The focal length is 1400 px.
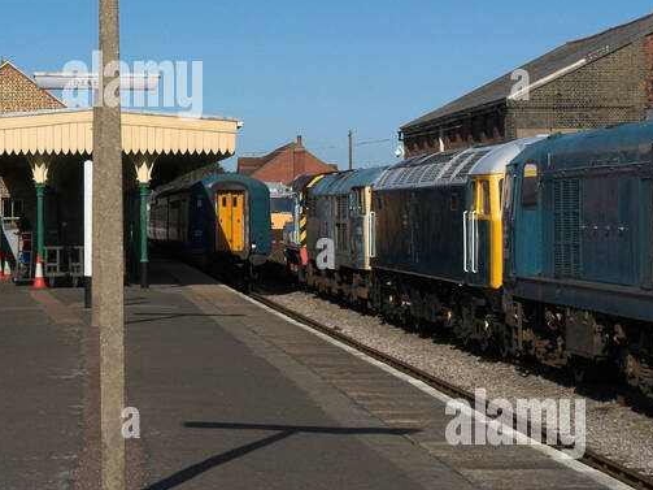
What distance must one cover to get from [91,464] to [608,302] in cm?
755

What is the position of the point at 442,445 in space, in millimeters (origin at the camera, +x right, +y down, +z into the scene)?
(1084, 1913, 13889)

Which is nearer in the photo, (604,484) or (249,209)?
(604,484)

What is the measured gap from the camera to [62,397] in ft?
53.5

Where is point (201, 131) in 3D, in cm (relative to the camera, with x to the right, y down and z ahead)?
(-329, -299, 3691)

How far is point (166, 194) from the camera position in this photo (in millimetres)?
60682

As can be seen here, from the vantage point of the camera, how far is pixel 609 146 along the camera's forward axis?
1800 cm

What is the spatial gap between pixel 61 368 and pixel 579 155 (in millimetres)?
7530

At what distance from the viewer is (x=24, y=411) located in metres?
15.1

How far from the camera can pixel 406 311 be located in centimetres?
2872

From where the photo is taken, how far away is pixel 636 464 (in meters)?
14.3

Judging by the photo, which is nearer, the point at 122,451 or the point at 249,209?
the point at 122,451

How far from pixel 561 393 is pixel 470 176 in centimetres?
474

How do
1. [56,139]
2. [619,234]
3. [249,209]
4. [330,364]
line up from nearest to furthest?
[619,234], [330,364], [56,139], [249,209]

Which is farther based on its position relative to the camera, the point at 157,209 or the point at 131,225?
the point at 157,209

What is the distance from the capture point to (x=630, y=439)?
15.8 meters

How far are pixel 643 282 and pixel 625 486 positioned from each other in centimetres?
472

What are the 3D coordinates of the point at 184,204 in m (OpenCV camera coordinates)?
(-5.46, -1.54, 53.88)

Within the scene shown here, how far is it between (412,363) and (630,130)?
253 inches

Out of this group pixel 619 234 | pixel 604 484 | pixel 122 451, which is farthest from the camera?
pixel 619 234

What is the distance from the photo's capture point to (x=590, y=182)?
60.0ft

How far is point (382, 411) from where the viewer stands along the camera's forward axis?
1619 centimetres

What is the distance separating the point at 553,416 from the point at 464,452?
388 cm
